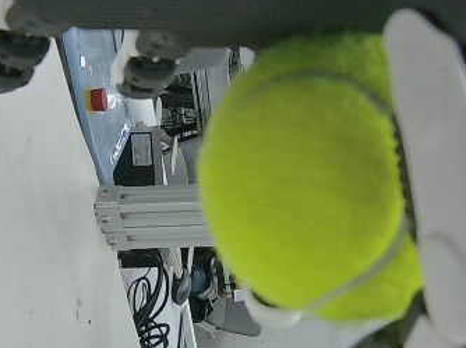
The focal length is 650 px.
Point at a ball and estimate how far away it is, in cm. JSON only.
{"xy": [300, 160], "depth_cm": 10.6}
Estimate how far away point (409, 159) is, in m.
0.085
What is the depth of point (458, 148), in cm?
7.8
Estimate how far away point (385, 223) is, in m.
0.108
